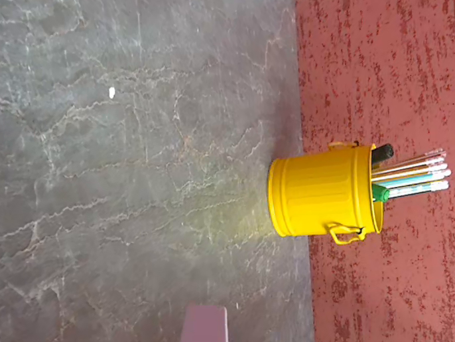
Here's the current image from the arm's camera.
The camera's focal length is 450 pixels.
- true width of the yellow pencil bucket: 4.5 in.
